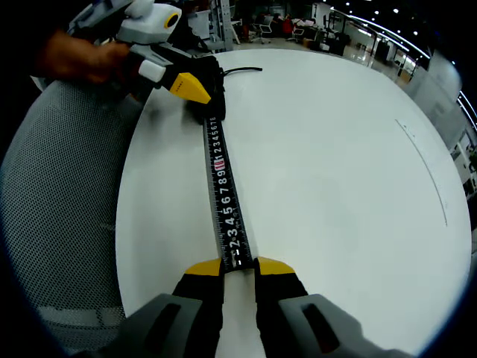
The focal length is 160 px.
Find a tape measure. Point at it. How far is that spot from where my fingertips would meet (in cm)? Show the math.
Where the fingertips would meet: at (245, 255), depth: about 12.5 cm
Tape measure: at (231, 235), depth: about 12.1 cm
Forward = object depth - fingertip depth = 12.1 - 12.5 = -0.4 cm
Right of the fingertips: about -1.1 cm
Down from the fingertips: about -2.1 cm
Distance = sqrt(forward^2 + right^2 + down^2) = sqrt((-0.4)^2 + (-1.1)^2 + (-2.1)^2) = 2.4 cm
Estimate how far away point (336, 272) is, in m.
0.11
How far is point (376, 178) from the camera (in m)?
0.15
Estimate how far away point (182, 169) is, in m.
0.18
